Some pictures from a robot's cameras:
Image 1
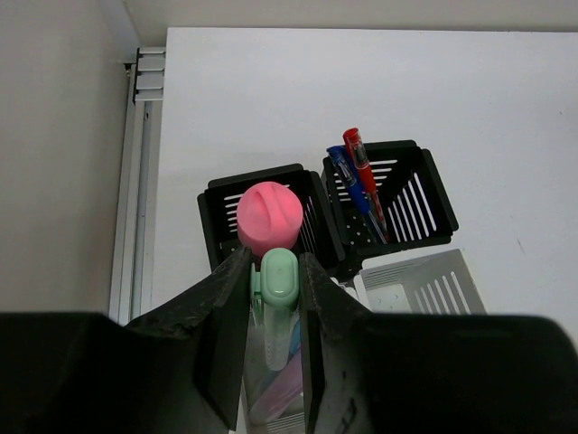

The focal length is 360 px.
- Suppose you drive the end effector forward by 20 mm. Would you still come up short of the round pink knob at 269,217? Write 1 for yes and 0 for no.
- 1
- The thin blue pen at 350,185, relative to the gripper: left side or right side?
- Right
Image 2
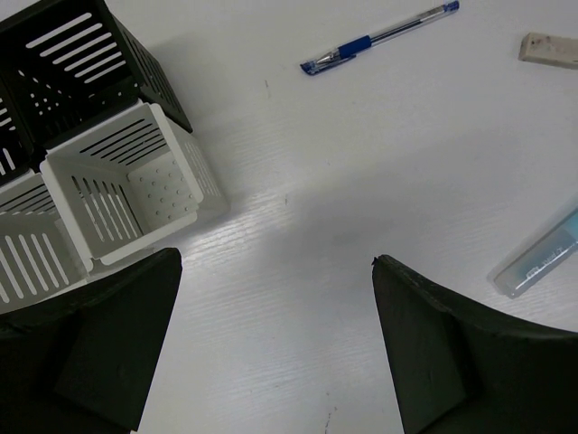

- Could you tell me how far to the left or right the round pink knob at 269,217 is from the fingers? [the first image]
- Left 6 mm
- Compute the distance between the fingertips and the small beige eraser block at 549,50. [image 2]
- 320 mm
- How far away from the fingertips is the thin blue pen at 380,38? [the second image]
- 257 mm
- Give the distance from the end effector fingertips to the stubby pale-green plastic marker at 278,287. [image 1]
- 27 mm
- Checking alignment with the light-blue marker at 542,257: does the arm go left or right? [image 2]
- Right
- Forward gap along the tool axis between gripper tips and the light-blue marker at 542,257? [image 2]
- 87 mm
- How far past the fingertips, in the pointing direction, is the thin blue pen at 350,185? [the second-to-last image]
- 111 mm
